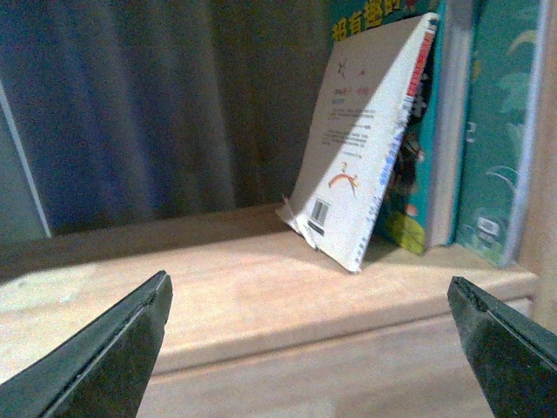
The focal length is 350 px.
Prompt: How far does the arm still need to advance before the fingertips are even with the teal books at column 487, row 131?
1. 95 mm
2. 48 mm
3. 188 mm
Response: 3.

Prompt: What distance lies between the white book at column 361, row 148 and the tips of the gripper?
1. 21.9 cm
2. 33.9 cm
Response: 1.

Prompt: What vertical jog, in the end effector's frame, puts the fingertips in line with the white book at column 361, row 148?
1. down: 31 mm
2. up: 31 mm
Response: 1.

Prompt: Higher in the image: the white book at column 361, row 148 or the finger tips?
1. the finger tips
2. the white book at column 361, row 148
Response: 2.

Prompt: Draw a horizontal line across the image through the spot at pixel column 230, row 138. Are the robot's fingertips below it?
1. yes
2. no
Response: 1.

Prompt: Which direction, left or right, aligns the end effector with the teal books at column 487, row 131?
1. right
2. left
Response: 1.

